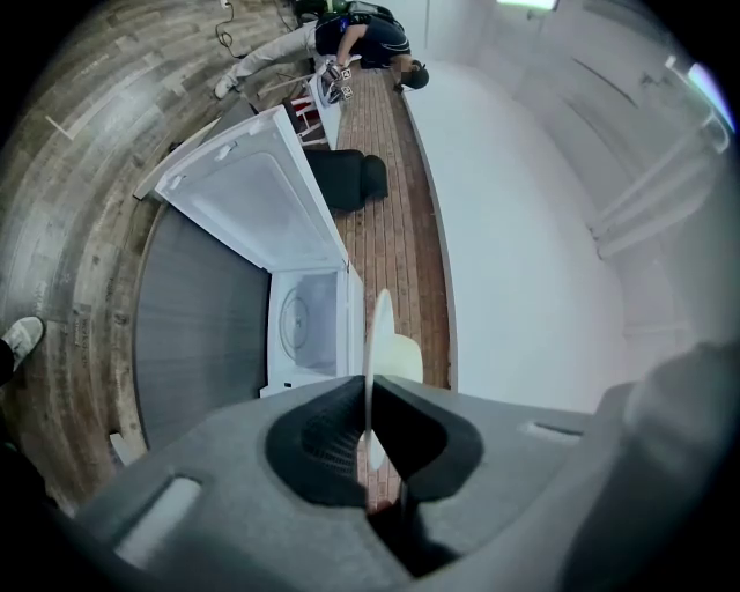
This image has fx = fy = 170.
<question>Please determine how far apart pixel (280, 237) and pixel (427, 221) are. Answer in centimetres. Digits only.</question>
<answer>93.1</answer>
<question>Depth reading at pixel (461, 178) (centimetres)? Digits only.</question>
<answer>90.0</answer>
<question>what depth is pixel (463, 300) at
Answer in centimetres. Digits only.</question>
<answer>76.7</answer>
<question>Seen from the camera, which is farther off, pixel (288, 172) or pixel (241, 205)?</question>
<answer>pixel (241, 205)</answer>
